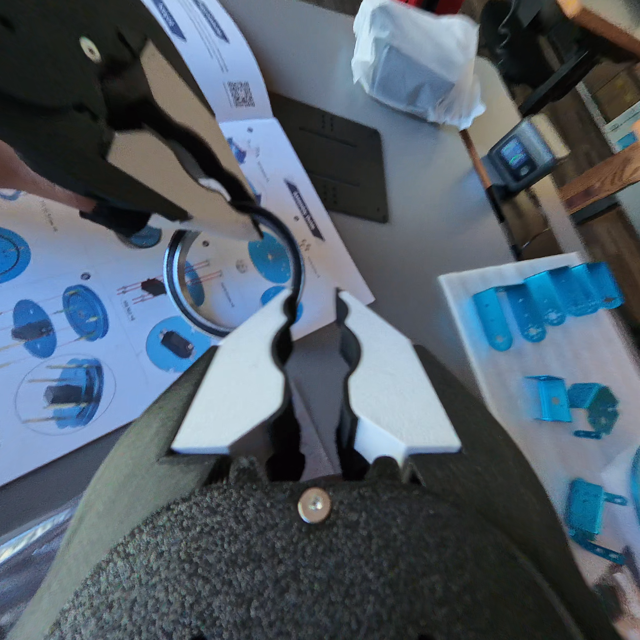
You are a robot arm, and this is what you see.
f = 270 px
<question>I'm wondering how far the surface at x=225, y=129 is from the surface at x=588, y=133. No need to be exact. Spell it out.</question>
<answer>Four hundred centimetres</answer>
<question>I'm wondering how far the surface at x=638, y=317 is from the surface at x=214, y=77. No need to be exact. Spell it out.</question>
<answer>Two hundred eighty centimetres</answer>
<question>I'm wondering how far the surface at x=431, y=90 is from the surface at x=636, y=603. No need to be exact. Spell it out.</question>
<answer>Fifty-six centimetres</answer>
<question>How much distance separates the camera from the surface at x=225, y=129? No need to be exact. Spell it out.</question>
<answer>Twenty-five centimetres</answer>
